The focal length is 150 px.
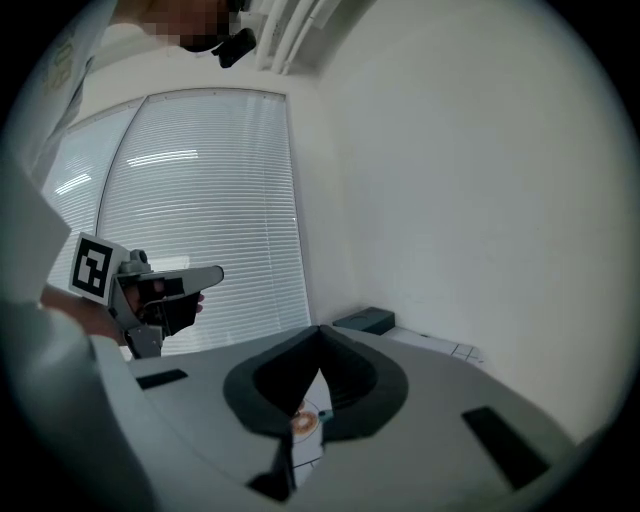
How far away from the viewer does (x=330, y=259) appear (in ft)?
2.56

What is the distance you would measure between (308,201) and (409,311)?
0.70 m

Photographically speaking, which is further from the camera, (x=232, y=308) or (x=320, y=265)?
(x=320, y=265)

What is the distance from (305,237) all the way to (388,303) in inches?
19.79

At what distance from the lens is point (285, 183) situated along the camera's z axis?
750mm

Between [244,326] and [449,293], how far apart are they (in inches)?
31.75

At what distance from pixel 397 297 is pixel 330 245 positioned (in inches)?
16.18

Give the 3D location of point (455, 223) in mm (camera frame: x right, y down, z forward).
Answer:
(406, -92, 363)

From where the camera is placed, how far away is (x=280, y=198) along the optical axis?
73.1 centimetres

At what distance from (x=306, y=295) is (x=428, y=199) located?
64.2cm

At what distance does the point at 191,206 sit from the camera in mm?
558

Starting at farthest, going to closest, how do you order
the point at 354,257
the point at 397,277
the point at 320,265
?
the point at 354,257
the point at 320,265
the point at 397,277

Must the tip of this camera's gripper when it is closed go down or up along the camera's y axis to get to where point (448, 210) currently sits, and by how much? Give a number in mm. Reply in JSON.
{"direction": "up", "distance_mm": 187}

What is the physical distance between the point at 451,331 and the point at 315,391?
0.47 metres

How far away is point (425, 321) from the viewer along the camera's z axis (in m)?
0.47

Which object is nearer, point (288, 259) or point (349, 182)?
point (288, 259)

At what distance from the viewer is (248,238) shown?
2.146ft

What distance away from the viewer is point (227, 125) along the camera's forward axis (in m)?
0.64

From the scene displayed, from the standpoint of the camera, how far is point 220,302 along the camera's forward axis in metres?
0.57

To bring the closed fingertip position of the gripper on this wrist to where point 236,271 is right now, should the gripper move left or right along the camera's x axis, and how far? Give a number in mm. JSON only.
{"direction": "left", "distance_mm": 367}

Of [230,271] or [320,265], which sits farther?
[320,265]

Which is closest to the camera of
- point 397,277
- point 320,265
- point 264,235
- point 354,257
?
point 397,277

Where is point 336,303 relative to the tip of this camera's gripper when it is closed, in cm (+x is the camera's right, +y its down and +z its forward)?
(8.8, 20.5, 65.4)

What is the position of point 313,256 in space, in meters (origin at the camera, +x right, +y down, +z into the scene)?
(-0.037, 0.013, 0.747)

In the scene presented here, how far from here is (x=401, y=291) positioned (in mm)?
570

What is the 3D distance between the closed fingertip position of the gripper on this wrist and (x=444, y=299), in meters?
0.52

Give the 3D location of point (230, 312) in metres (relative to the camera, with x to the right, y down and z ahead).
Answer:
(-0.396, 0.257, 0.581)
